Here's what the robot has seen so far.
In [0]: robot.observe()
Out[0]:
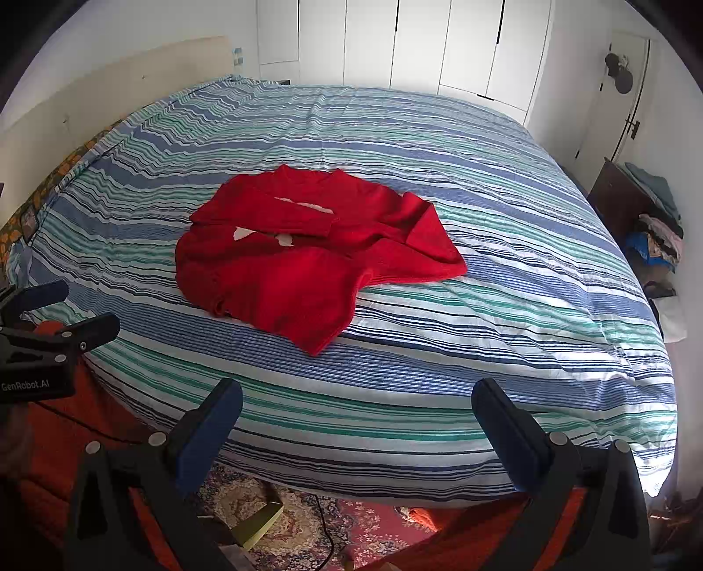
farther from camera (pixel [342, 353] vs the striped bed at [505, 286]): The striped bed at [505, 286].
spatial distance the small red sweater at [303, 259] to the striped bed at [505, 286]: 30.9 centimeters.
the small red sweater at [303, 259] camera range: 36.4 centimeters.
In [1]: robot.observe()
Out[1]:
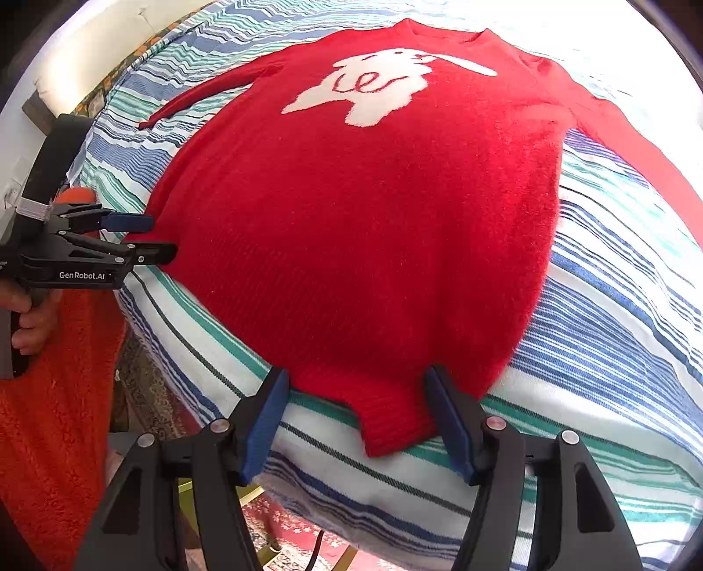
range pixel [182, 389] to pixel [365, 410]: 10.2 centimeters.
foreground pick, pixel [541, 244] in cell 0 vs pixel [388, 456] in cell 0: Pixel [388, 456] in cell 0.
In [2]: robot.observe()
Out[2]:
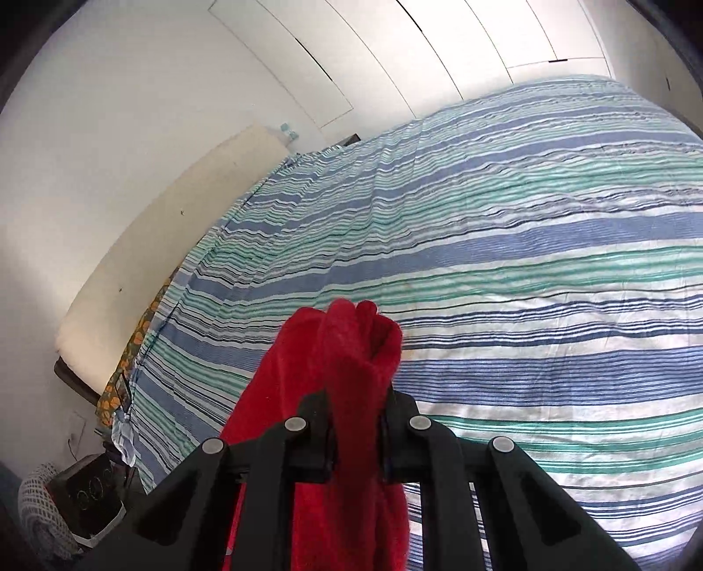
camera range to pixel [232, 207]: 117.3 centimeters.
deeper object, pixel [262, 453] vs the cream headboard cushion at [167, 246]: The cream headboard cushion at [167, 246].
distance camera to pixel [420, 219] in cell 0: 42.2 centimeters.
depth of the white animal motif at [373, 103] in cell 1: 17.3 centimeters.
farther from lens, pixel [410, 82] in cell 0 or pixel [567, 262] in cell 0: Pixel [410, 82] in cell 0.
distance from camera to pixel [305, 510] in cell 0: 55.9 centimeters.
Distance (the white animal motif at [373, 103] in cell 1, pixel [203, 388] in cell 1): 22.9 centimeters.
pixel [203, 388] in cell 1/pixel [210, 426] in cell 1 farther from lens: Pixel [203, 388] in cell 1.
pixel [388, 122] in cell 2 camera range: 175.2 centimeters.
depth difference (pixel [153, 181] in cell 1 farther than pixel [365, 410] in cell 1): 11.4 centimeters.
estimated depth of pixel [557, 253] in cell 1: 10.4 centimeters.
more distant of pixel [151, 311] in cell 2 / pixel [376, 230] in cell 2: Pixel [151, 311] in cell 2.
